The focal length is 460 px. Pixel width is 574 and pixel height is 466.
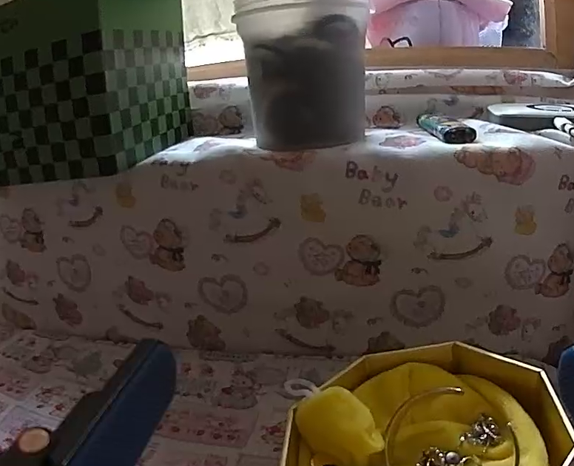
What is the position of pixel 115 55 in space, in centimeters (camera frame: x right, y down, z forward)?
(-11.3, -10.8, 25.7)

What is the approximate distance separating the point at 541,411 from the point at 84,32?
320 mm

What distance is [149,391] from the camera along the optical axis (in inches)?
3.75

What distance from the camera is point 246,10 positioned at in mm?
258

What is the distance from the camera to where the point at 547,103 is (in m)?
0.310

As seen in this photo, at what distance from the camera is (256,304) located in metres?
0.306

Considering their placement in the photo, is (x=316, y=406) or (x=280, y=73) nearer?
(x=316, y=406)

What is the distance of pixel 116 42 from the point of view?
0.257m

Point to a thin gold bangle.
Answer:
(404, 407)

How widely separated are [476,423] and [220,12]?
337 mm

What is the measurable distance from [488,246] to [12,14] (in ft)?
1.148

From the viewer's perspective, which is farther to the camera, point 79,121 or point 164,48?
point 164,48

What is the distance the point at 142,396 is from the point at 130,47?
0.252m

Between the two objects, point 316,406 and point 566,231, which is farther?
point 566,231

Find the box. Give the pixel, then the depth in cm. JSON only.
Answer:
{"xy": [432, 460], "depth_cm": 17.6}

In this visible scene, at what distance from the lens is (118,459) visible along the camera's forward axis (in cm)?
7.8

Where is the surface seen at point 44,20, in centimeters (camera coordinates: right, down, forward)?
(-16.5, -13.2, 24.1)

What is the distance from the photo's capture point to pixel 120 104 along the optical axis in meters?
0.269

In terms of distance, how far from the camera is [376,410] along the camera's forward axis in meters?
0.204
